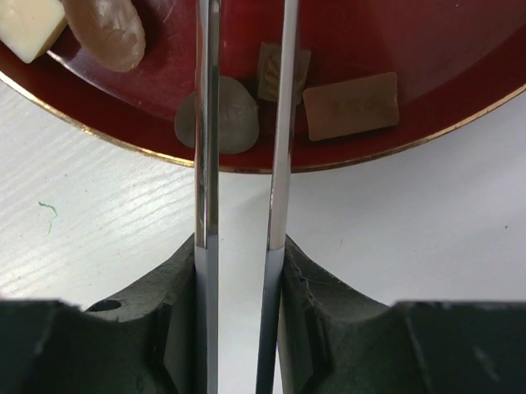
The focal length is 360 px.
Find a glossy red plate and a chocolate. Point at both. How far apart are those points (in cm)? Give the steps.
Glossy red plate: at (470, 47), depth ≈ 14.4 cm
Chocolate: at (351, 107), depth ≈ 14.1 cm
Gap across the image ≈ 5.6 cm
Depth gap = 14.4 − 14.1 = 0.3 cm
Distance = √(gap across the image² + depth gap²) = √(5.6² + 0.3²) = 5.6 cm
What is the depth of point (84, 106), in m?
0.14
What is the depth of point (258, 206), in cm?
18.0
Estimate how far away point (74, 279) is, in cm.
20.2
